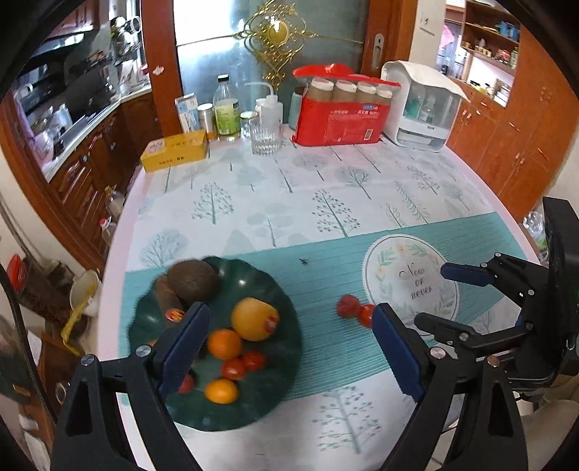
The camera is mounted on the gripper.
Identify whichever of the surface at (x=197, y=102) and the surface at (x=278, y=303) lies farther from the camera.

surface at (x=197, y=102)

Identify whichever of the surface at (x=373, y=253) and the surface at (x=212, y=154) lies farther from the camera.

surface at (x=212, y=154)

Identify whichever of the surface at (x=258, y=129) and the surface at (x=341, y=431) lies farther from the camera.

surface at (x=258, y=129)

